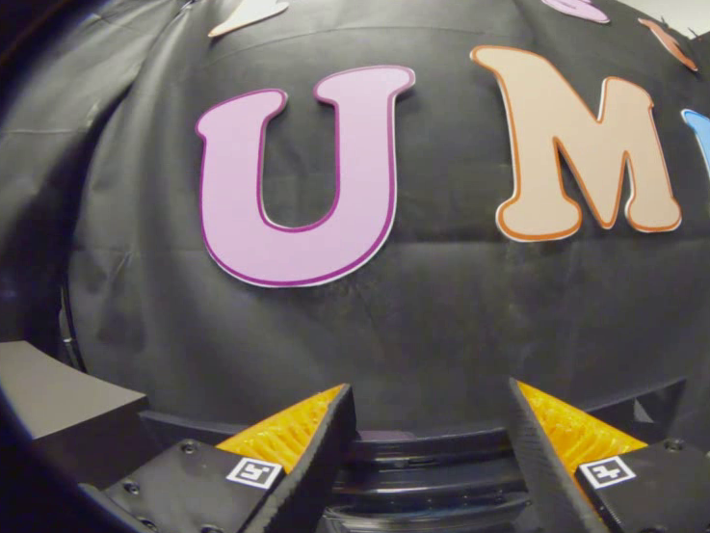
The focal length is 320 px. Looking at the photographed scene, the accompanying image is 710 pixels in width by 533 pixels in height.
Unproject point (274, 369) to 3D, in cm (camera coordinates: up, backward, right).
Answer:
(-14.5, -37.4, -10.9)

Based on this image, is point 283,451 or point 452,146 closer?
point 283,451

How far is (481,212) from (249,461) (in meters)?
0.34

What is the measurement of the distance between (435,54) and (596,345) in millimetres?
511

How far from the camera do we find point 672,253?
27.9cm

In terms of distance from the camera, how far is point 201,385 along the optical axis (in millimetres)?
396

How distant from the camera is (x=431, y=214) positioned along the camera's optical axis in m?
0.34

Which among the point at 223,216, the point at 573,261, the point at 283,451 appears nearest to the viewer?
the point at 283,451

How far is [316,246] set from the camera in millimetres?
361

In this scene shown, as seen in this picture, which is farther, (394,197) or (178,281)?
(178,281)

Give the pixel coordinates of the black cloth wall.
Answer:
(433, 336)

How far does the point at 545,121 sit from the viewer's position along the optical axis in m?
0.31

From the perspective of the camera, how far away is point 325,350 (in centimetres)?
36.1

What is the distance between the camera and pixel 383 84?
0.34 metres

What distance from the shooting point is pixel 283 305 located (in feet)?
1.22

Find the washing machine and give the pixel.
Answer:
[433,510]

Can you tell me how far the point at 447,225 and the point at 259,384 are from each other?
1.075ft

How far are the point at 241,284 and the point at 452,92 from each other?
1.258 feet

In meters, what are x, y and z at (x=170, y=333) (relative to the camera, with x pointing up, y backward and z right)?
(-0.107, -0.406, -0.284)
